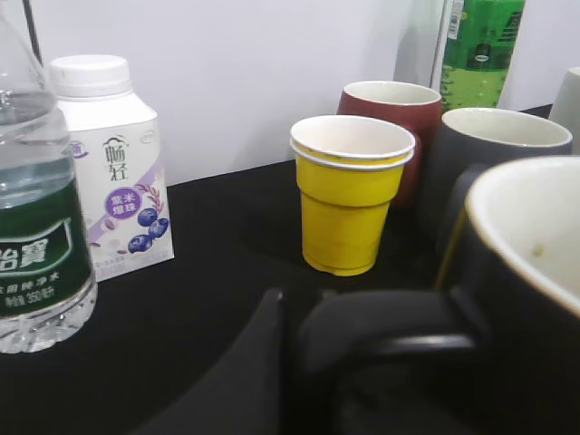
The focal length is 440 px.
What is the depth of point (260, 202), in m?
0.364
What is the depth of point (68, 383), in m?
0.197
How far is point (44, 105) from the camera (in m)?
0.189
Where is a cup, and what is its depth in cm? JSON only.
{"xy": [351, 158], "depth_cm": 23.7}
